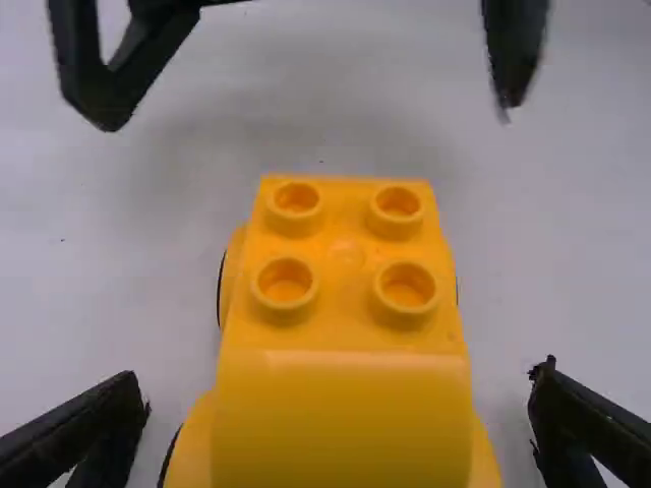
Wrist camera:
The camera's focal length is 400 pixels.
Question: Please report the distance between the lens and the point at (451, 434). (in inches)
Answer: Depth: 2.4 inches.

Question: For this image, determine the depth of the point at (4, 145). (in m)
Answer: I'd estimate 0.171 metres.

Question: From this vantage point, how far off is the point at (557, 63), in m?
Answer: It's 0.255 metres away.

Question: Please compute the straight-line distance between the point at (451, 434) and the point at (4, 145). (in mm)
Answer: Looks like 208 millimetres.

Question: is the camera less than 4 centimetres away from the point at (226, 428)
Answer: no

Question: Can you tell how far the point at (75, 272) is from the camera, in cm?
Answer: About 12.9 centimetres.

